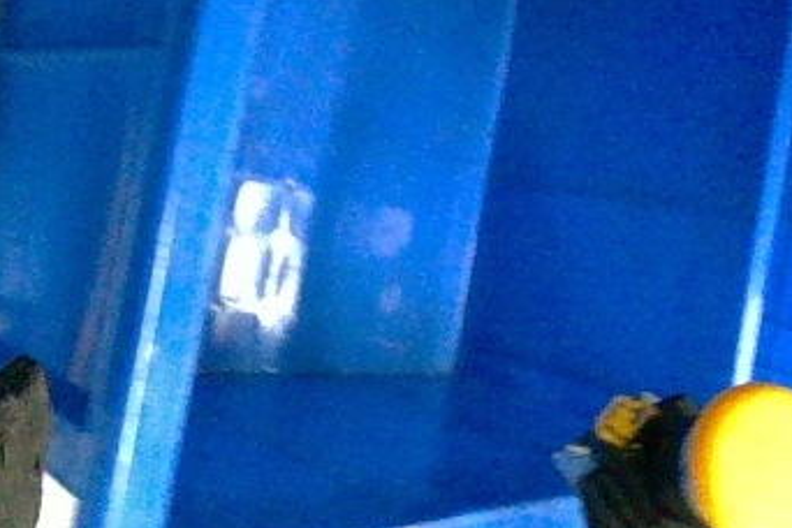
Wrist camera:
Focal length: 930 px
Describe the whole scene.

Smooth blue surfaces with lighter blue edges fill most of the view, like the inside of a bin or box. A bright white reflection shines on one of the blue walls. A rounded yellow object next to a dark part is at the lower right, and a dark piece with something white beside it is at the lower left.

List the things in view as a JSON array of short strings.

["blue container walls", "bright white reflection", "rounded yellow object", "dark part with a small yellow piece", "dark piece at the lower left", "small white patch"]

Determine if the end effector, advanced 800 mm along its pointing direction, would still be short of the box @ x=283, y=188. (Y/N)

N.

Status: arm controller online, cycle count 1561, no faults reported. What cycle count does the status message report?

1561 cycles

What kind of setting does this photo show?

It shows the inside of a smooth, shiny blue container or bin with raised edges.

By how much, and which way, is the box @ x=283, y=188 off to the side of the gripper?

The lateral offset of the box @ x=283, y=188 from the gripper fingertips is 31 mm to the left.

